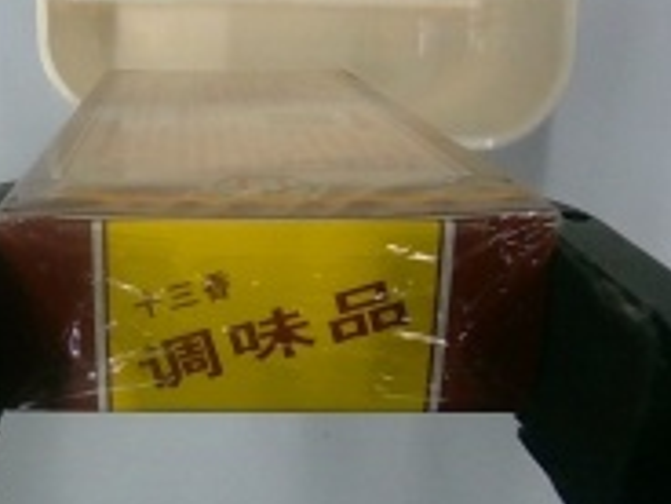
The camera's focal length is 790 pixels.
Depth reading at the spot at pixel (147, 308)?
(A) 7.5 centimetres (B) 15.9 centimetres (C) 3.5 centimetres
A
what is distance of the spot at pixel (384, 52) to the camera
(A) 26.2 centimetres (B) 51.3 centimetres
A
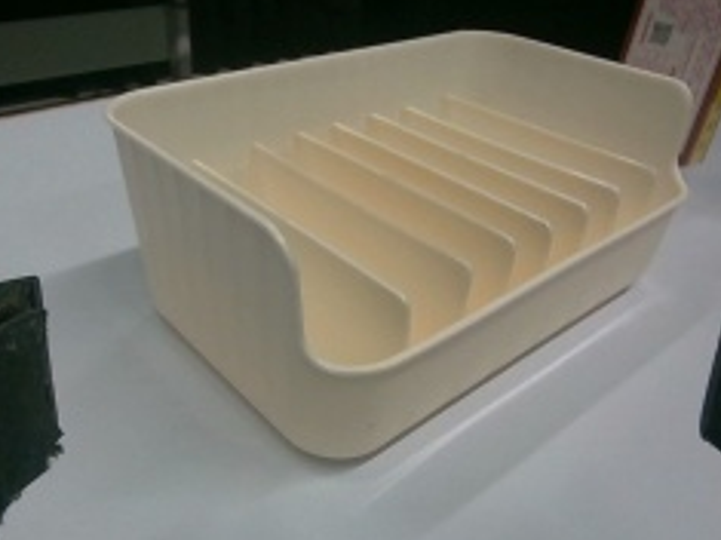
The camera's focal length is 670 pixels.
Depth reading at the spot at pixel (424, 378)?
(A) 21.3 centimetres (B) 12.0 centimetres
A
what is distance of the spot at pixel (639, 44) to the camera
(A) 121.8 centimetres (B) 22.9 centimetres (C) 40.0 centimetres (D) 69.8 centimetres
C
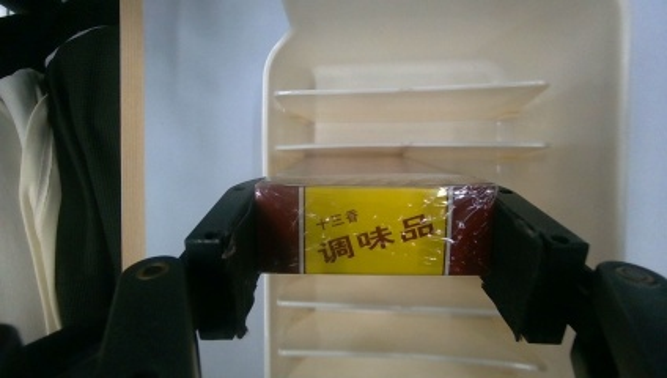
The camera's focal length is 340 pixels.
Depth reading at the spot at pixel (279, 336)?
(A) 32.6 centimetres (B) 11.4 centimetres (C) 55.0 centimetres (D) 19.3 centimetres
D
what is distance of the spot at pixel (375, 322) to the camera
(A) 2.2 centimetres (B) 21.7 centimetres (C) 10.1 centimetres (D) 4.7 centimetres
B
